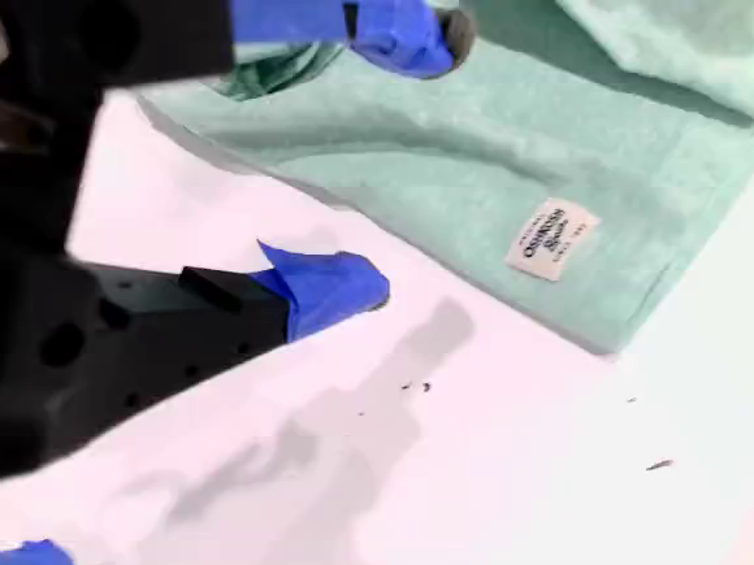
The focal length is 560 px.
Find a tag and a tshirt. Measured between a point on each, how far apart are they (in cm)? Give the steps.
Tag: pixel (550, 239), depth ≈ 17.7 cm
Tshirt: pixel (512, 142), depth ≈ 18.7 cm
Offset across the image ≈ 3.8 cm
Depth offset = 18.7 − 17.7 = 1.0 cm
Distance = √(offset across the image² + depth offset²) = √(3.8² + 1.0²) = 3.9 cm
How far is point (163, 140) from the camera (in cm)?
22.9
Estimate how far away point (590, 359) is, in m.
0.165
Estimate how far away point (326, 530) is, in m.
0.173
